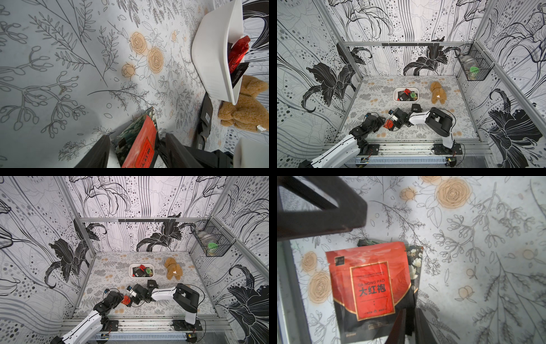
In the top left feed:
Input: How much should the claw move across and up or down to aim at the red tea bag at x=144, y=145? In mm, please.
Output: Right 11 mm / down 35 mm
Input: Can you tell how far the red tea bag at x=144, y=145 is from the camera? In mm, please.
Output: 125 mm
